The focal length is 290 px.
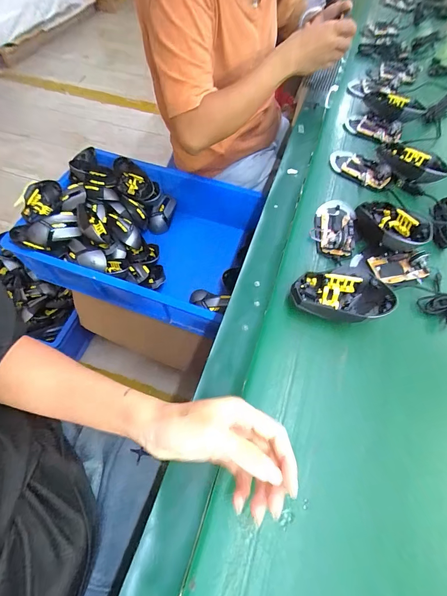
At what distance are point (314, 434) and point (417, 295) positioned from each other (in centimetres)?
23.8

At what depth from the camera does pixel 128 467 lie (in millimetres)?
371

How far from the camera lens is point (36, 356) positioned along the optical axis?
12.65 inches

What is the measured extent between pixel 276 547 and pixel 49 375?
277 mm

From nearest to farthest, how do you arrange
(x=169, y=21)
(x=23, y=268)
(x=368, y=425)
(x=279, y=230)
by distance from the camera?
1. (x=368, y=425)
2. (x=279, y=230)
3. (x=169, y=21)
4. (x=23, y=268)

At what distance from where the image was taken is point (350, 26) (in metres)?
0.507

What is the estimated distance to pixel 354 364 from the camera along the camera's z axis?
35.5 cm

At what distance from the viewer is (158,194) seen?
0.816 m

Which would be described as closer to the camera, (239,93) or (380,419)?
(380,419)

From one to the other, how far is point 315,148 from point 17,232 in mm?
672

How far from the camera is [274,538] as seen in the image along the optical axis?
10.80 inches

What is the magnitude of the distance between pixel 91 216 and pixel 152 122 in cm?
125.6

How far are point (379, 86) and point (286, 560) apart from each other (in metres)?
0.839

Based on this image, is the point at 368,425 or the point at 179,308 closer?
the point at 368,425

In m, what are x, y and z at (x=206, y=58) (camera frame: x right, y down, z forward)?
(-0.031, -0.442, 0.538)

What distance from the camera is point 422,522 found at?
0.927 ft

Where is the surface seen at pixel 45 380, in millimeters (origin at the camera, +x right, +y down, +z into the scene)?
(-184, 85, 301)

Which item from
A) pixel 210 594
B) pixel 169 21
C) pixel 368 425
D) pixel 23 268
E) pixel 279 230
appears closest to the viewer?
pixel 210 594

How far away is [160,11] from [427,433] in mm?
743

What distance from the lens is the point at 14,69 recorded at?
1.804 m

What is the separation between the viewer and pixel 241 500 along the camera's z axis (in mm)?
254

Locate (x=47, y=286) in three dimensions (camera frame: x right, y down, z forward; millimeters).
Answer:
(-627, -40, 1038)

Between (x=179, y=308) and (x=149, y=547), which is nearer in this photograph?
(x=149, y=547)
